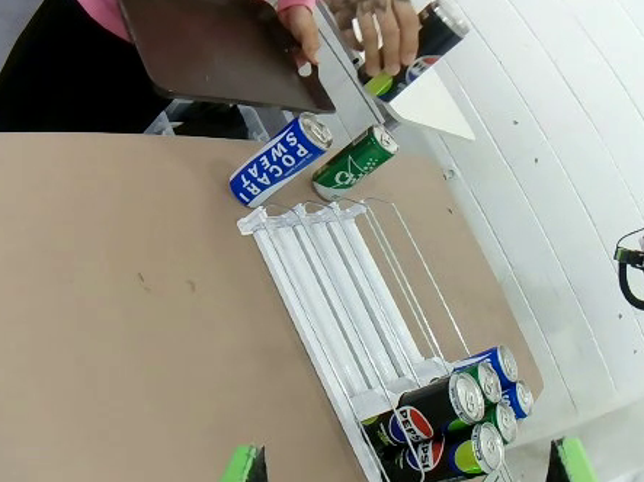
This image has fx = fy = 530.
1. Quick one: is the blue can at (306, 138) under 8.4 cm wide?
yep
2. Along whichever side is longest, how long is the blue can at (306, 138)?
about 13.2 cm
3. Which lies at the greater depth: the green can at (374, 147) or the black can at (467, 455)?
the green can
